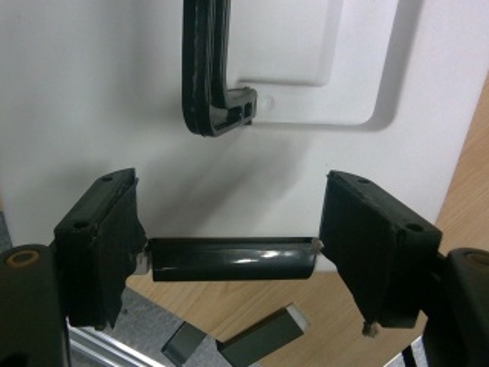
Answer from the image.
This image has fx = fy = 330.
The real-world width of the black latch clip at column 231, row 259 is close to eighteen millimetres.
In this photo, of the white flat plastic lid at column 90, row 98 and the black latch clip at column 231, row 259, the more distant one is the black latch clip.
End to end, the black latch clip at column 231, row 259 spans about sixty-six millimetres.
